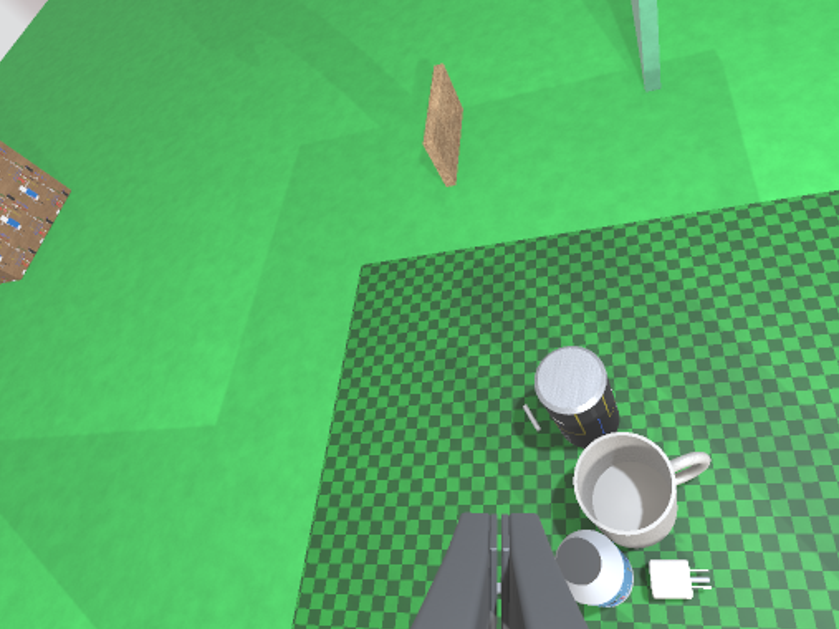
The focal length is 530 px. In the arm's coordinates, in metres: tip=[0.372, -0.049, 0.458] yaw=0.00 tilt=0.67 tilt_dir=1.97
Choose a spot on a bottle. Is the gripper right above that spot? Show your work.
Bottle: pixel (594, 570)
Going straight down, the gripper lands at: (631, 598)
Error right in the image ~ -0.011 m
Error up in the image ~ 0.013 m
Image right, in the arm's axes = (cos(yaw), sin(yaw)) = (cos(0.00), sin(0.00)) = (1.000, 0.000)
Image up, in the arm's axes = (-sin(yaw), cos(yaw)) = (0.000, 1.000)
Move = error right * image right + error up * image up = -0.011 * (1.000, 0.000) + 0.013 * (0.000, 1.000) = (-0.011, 0.013) m
Goal = tip + move = (0.372, -0.049) + (-0.011, 0.013) = (0.361, -0.036) m
Distance to move = sqrt((-0.011)**2 + 0.013**2) = 0.017 m
Lined up (within 0.02 m)? 0.017 < 0.02, so yes
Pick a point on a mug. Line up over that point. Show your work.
Mug: pixel (632, 487)
Going straight down, the gripper lands at: (631, 598)
Error right in the image ~ 0.012 m
Error up in the image ~ 0.097 m
Image right, in the arm's axes = (cos(yaw), sin(yaw)) = (cos(0.00), sin(0.00)) = (1.000, 0.000)
Image up, in the arm's axes = (-sin(yaw), cos(yaw)) = (0.000, 1.000)
Move = error right * image right + error up * image up = 0.012 * (1.000, 0.000) + 0.097 * (0.000, 1.000) = (0.012, 0.097) m
Goal = tip + move = (0.372, -0.049) + (0.012, 0.097) = (0.384, 0.048) m
Distance to move = sqrt(0.012**2 + 0.097**2) = 0.098 m
Already lined up (within 0.02 m)? 0.098 >= 0.02, so no
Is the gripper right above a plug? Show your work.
Plug: pixel (674, 578)
Going straight down, the gripper lands at: (631, 598)
Error right in the image ~ 0.040 m
Error up in the image ~ 0.015 m
Image right, in the arm's axes = (cos(yaw), sin(yaw)) = (cos(0.00), sin(0.00)) = (1.000, 0.000)
Image up, in the arm's axes = (-sin(yaw), cos(yaw)) = (0.000, 1.000)
Move = error right * image right + error up * image up = 0.040 * (1.000, 0.000) + 0.015 * (0.000, 1.000) = (0.040, 0.015) m
Goal = tip + move = (0.372, -0.049) + (0.040, 0.015) = (0.412, -0.034) m
Distance to move = sqrt(0.040**2 + 0.015**2) = 0.043 m
Lined up (within 0.02 m)? 0.043 >= 0.02, so no
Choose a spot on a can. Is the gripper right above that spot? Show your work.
Can: pixel (576, 394)
Going straight down, the gripper lands at: (631, 598)
Error right in the image ~ -0.020 m
Error up in the image ~ 0.155 m
Image right, in the arm's axes = (cos(yaw), sin(yaw)) = (cos(0.00), sin(0.00)) = (1.000, 0.000)
Image up, in the arm's axes = (-sin(yaw), cos(yaw)) = (0.000, 1.000)
Move = error right * image right + error up * image up = -0.020 * (1.000, 0.000) + 0.155 * (0.000, 1.000) = (-0.020, 0.155) m
Goal = tip + move = (0.372, -0.049) + (-0.020, 0.155) = (0.352, 0.106) m
Distance to move = sqrt((-0.020)**2 + 0.155**2) = 0.156 m
Lined up (within 0.02 m)? 0.156 >= 0.02, so no
